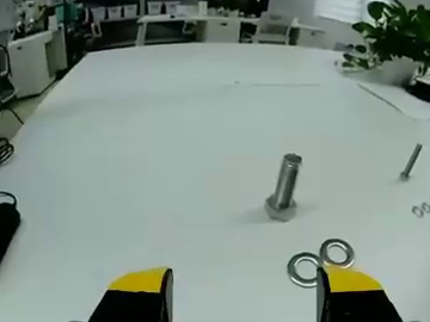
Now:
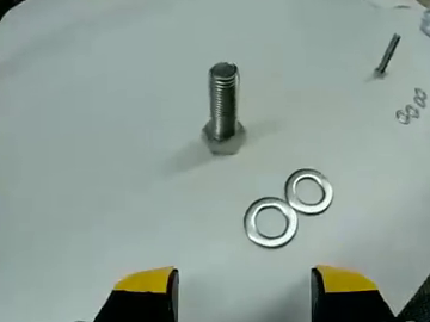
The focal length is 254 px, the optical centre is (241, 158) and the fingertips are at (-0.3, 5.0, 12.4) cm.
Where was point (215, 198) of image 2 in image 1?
[268, 248]
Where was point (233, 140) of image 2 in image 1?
[287, 211]
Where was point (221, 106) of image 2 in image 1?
[285, 184]
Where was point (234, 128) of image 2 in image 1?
[289, 202]
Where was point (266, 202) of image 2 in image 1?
[305, 256]
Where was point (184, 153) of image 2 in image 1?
[249, 214]
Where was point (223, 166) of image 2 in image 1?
[277, 228]
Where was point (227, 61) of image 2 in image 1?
[294, 153]
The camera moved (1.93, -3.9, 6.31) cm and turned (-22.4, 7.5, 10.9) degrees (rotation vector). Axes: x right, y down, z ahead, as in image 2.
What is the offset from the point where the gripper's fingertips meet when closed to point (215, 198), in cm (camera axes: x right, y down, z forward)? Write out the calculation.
Same point in image 1: (268, 248)
Lens distortion: too large to triangulate
Depth by eye ~ 17.6 cm
Right of the camera = (x - centre x) * depth / focal length = (215 - 241) * 17.6 / 254 = -1.8 cm
Down from the camera = (y - centre y) * depth / focal length = (198 - 158) * 17.6 / 254 = 2.8 cm
Offset = (right, down, depth) - fingertips = (-1.8, 2.8, 17.6) - (-0.3, 5.0, 12.4) = (-1.5, -2.2, 5.2) cm
Would closing now pinch that exact spot? no
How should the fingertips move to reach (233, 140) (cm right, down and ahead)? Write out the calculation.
Same point in image 1: (287, 211)
Lens distortion: small
Without the rotation = (287, 211) rotated by (22.4, -7.5, -10.9) degrees = (253, 104)
Parallax in y = 104 - 140 = -36 px
Pixels from centre = 104 - 158 = -54 px
Depth = (focal length * move down - pixels from centre * move ahead) / parallax = (254 * (-3.9) - (-54) * 6.31) / (-36) = (-990.6 - (-340.74)) / (-36) = -649.86 / (-36) = 18.1 cm
Right of the camera = (x - centre x) * depth / focal length = (233 - 241) * 18.1 / 254 = -0.6 cm
Down from the camera = (y - centre y) * depth / focal length = (140 - 158) * 18.1 / 254 = -1.3 cm
Offset = (right, down, depth) - fingertips = (-0.6, -1.3, 18.1) - (-0.3, 5.0, 12.4) = (-0.3, -6.3, 5.7) cm
Would closing now pinch that exact spot? no
